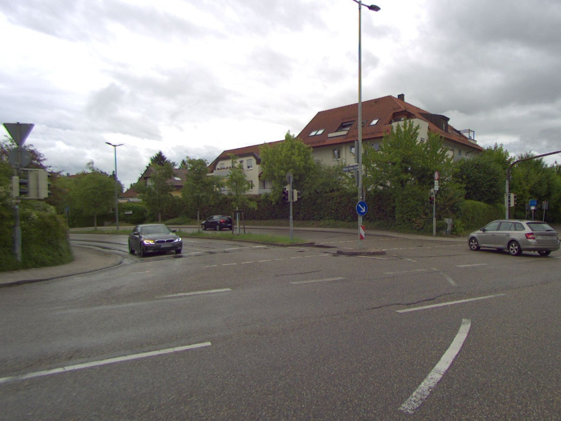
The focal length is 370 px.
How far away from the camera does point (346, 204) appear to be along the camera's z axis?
31855 millimetres

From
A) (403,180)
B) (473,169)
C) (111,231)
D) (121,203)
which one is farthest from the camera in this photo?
(121,203)

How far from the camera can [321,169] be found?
122 ft

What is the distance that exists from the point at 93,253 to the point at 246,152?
1390 inches

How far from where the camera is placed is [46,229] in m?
13.9

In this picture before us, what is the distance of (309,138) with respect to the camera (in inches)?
1727

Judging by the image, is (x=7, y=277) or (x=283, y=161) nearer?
(x=7, y=277)

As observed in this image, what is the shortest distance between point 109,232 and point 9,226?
94.2 ft

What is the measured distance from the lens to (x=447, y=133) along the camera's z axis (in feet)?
129

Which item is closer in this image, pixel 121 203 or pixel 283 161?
pixel 283 161

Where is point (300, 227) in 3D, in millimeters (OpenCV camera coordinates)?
(1751, 1422, 31985)

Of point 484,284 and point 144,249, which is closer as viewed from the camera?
point 484,284

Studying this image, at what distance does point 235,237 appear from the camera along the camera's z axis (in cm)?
2335

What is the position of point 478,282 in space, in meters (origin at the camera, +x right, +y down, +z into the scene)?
(4.50, 1.56, 8.10)

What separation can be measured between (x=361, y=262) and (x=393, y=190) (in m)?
17.8

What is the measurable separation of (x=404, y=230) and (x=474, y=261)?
1516 centimetres

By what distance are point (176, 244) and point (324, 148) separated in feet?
92.2

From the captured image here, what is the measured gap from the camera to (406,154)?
89.7 feet

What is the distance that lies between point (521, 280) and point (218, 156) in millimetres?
50512

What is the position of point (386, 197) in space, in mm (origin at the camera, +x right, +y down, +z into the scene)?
(8354, -1008, 28393)

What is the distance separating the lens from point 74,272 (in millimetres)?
11144

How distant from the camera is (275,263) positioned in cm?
1160

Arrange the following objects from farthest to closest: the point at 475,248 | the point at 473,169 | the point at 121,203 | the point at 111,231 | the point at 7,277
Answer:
the point at 121,203
the point at 111,231
the point at 473,169
the point at 475,248
the point at 7,277
